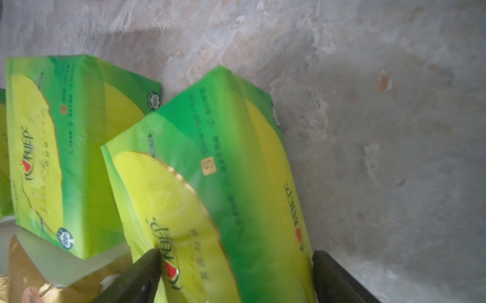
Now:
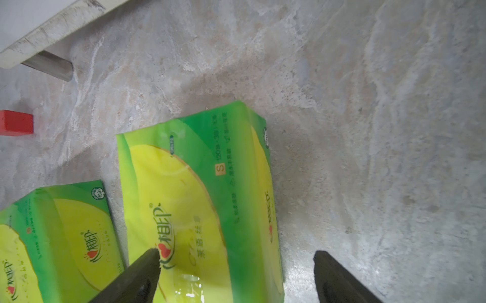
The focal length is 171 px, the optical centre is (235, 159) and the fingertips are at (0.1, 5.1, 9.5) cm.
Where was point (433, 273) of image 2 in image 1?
out of view
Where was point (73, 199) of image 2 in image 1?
[126, 94]
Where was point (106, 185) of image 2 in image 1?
[164, 95]
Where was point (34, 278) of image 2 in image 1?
[58, 173]
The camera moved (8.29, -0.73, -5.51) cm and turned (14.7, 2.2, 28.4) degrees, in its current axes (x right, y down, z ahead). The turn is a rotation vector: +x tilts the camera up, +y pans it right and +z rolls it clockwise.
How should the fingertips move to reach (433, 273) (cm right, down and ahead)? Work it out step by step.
Same point in image 1: out of view, so can't triangulate
Depth by eye ≈ 11.2 cm
Right of the camera ≈ 13.1 cm
Down from the camera ≈ 7.0 cm
Offset = (right, down, depth) - fingertips = (13.1, 7.0, 11.2) - (0.1, 5.1, 9.5) = (13.0, 1.9, 1.7) cm
Would the fingertips close on that exact spot? no
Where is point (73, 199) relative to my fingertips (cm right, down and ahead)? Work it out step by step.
Same point in image 1: (126, 94)
Lens distortion: small
With the camera's turn undone = (126, 94) rotated by (-14.7, -2.2, -28.4) degrees = (112, 198)
Shift in x = 112 - 73 = 39 px
Pixels from centre = 112 - 235 = -123 px
Depth = (focal length * move right - pixels from centre * move ahead) / shift = (171 * 8.29 - (-123) * (-5.51)) / 39 = (1417.59 - 677.73) / 39 = 739.86 / 39 = 19.0 cm
Right of the camera ≈ -18.1 cm
Down from the camera ≈ 4.1 cm
Offset = (right, down, depth) - fingertips = (-18.1, 4.1, 19.0) - (0.1, 5.1, 9.5) = (-18.2, -1.0, 9.5) cm
Would the fingertips close on that exact spot? no
